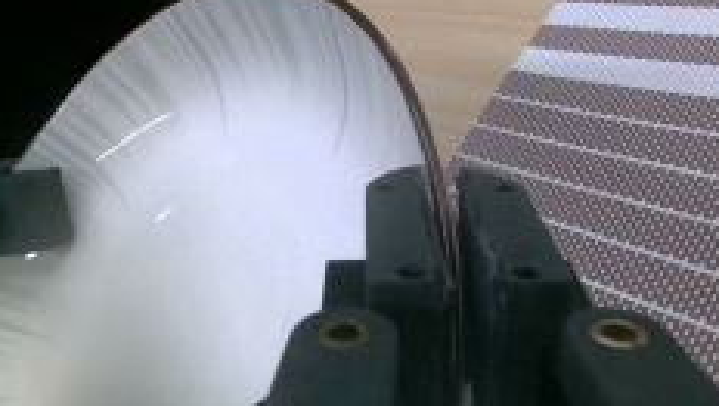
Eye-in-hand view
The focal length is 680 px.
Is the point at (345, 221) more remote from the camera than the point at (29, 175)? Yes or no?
no
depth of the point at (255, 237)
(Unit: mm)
180 mm
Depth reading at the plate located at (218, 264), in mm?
180 mm
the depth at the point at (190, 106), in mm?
192 mm
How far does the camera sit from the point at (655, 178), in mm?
176 mm
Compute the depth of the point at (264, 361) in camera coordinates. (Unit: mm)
171 mm
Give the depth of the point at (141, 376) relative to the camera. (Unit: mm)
177 mm
